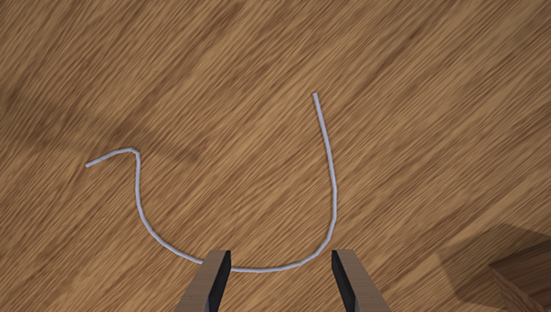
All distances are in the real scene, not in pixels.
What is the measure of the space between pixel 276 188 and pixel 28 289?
11.23 inches

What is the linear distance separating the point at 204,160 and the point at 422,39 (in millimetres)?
218

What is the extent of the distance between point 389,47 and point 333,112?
0.234ft

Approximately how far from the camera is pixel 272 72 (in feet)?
0.79

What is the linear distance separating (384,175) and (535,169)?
132 millimetres

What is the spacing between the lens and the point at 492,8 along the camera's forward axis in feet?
0.74

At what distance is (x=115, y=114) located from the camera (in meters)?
0.25

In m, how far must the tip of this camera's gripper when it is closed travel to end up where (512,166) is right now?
0.24

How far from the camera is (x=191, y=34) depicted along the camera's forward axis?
239mm

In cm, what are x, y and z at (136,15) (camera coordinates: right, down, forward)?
(-12.1, -12.2, 23.8)

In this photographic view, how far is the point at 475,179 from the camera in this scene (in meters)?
0.25

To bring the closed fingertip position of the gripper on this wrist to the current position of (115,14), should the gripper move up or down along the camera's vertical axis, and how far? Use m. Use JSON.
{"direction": "up", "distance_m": 0.176}

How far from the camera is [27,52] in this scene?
0.812ft

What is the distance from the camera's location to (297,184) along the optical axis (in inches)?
10.09

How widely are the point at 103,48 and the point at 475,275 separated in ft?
1.33

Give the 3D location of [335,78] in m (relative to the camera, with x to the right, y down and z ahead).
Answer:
(0.053, -0.068, 0.239)

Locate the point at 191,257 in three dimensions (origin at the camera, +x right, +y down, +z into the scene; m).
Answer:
(-0.083, 0.100, 0.271)

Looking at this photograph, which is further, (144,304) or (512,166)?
(144,304)

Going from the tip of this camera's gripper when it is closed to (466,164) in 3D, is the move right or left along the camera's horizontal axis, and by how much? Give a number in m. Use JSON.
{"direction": "right", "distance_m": 0.170}

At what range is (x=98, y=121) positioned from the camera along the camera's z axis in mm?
255

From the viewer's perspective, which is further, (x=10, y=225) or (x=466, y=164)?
(x=10, y=225)

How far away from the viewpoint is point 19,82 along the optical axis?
25.2 centimetres

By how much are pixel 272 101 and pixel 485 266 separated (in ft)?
0.84

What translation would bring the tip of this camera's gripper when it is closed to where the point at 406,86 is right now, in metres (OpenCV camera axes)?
(0.111, -0.113, 0.097)
